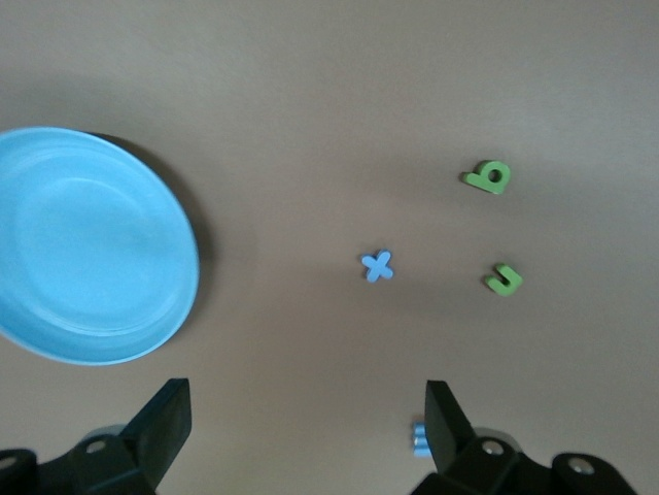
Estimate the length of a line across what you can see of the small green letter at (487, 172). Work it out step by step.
True size ≈ 2.3 cm
Endpoints: (482, 189), (491, 161)
Apparent size = √((491 − 482)² + (189 − 161)²) = 29 px
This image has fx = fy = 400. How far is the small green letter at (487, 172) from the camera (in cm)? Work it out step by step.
Depth = focal length × true size ÷ apparent size = 400 × 2.3 ÷ 29 = 31.7 cm
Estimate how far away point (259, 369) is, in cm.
37.9
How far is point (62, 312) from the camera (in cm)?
35.1
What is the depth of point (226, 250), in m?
0.34
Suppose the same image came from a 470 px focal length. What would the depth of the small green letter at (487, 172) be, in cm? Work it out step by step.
Depth = focal length × true size ÷ apparent size = 470 × 2.3 ÷ 29 = 37.3 cm
